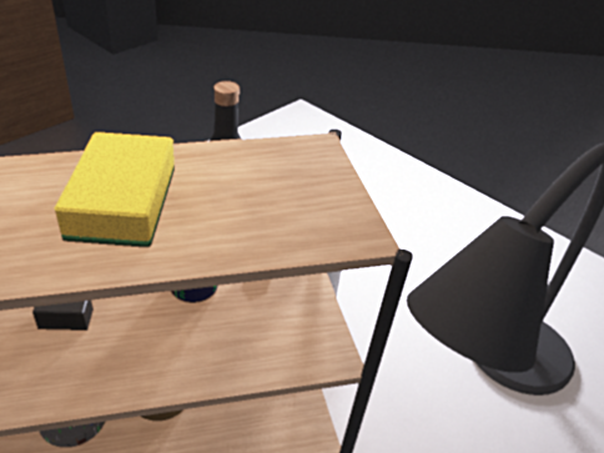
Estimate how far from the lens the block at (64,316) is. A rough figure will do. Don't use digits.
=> fifty-four centimetres
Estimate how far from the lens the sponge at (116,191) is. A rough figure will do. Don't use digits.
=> forty-three centimetres
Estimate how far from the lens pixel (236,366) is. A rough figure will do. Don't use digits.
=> fifty-five centimetres
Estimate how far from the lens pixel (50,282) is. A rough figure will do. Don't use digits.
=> thirty-nine centimetres
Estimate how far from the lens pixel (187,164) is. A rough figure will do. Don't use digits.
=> fifty-two centimetres
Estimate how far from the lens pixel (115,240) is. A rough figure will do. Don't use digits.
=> forty-two centimetres
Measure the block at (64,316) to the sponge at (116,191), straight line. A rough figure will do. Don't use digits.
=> nineteen centimetres
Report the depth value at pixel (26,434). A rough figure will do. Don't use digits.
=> sixty-three centimetres
